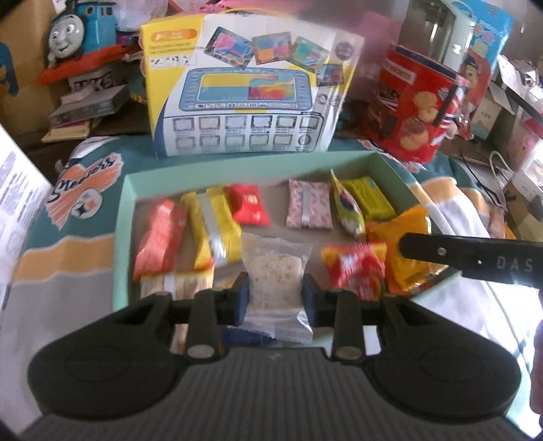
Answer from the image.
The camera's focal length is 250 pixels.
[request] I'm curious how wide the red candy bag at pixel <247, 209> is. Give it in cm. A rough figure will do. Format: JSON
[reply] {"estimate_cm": 4}
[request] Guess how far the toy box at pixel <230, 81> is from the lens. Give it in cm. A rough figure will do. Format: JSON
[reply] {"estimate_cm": 32}
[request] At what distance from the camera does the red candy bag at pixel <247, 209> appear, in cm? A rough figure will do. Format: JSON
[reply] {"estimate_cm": 31}
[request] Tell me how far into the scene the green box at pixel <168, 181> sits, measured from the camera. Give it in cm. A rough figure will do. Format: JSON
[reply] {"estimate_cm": 30}
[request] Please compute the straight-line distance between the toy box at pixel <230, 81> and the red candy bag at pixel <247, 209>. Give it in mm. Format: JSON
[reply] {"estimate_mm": 183}
